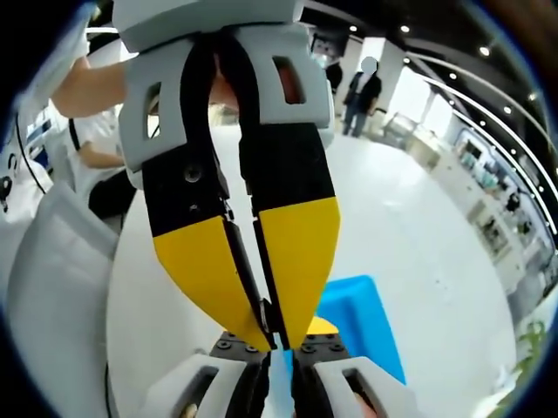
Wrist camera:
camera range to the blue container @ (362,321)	19.3cm
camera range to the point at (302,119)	4.7cm
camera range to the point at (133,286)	18.5cm
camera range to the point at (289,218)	4.8cm
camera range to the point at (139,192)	30.1cm
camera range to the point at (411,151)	212.2cm
